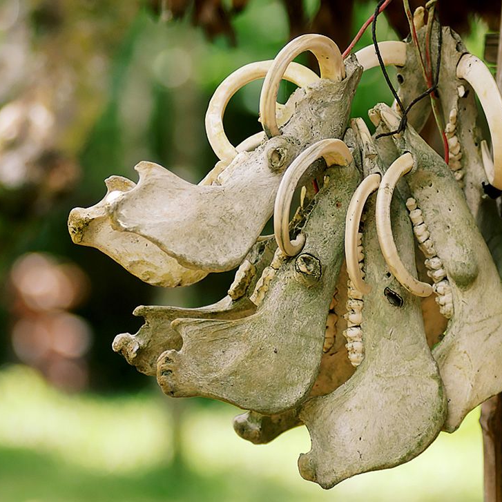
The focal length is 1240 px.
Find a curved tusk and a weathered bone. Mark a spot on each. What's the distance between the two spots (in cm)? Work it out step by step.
Curved tusk: pixel (387, 226), depth ≈ 84.4 cm
Weathered bone: pixel (380, 382), depth ≈ 84.7 cm
Difference in the image plane ≈ 10.7 cm
Depth difference = 84.7 - 84.4 = 0.3 cm
Straight-line distance = sqrt(difference in the image plane^2 + depth difference^2) = sqrt(10.7^2 + 0.3^2) = 10.7 cm
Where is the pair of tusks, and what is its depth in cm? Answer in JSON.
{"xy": [481, 90], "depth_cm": 90.2}
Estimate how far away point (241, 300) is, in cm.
90.9
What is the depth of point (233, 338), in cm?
84.2
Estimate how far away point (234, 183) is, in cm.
83.9
